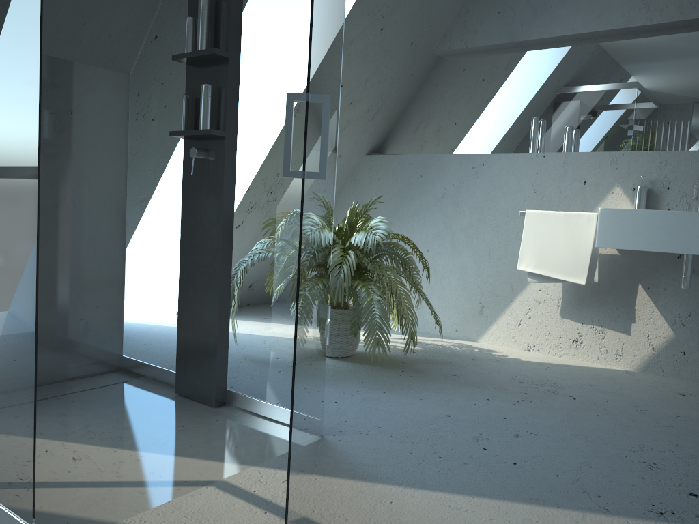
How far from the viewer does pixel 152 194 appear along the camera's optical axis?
106 inches

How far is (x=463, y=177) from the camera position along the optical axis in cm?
399

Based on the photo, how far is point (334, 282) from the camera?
9.57 ft

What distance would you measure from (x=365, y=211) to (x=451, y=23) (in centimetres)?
163

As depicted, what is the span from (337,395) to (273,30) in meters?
1.51

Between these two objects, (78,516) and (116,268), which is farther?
(116,268)

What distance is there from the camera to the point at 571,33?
11.7 feet

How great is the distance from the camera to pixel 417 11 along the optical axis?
146 inches

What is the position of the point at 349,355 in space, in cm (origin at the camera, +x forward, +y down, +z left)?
(334, 51, 0)

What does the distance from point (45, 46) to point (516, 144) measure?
107 inches

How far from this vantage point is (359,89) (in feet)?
12.8

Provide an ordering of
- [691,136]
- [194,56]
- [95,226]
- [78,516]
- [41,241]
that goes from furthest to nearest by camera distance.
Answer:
[691,136]
[95,226]
[41,241]
[194,56]
[78,516]

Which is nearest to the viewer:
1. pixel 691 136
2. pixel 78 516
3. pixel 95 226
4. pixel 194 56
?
pixel 78 516

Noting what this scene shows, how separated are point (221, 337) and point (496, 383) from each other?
54.8 inches

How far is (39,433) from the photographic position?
80.4 inches

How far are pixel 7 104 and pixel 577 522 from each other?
1748 millimetres

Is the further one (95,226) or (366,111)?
(366,111)

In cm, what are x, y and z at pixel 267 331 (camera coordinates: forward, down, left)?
(229, 26, 31)

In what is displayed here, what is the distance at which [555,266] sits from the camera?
3449mm

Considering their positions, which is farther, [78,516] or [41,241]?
[41,241]

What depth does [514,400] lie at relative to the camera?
2.71 m

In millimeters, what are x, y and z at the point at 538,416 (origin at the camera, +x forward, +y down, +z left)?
(2501, 639, -780)

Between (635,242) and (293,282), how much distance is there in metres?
1.82
